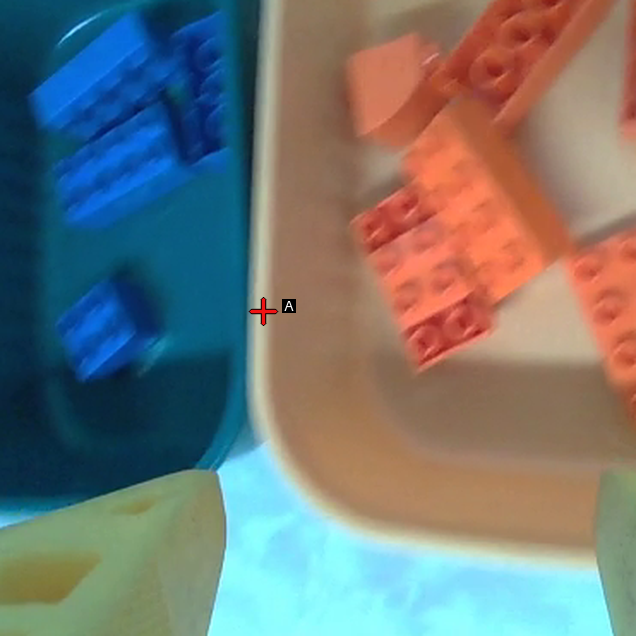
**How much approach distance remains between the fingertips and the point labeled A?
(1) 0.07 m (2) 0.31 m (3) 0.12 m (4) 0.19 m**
3

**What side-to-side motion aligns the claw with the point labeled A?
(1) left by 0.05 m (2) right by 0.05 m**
1

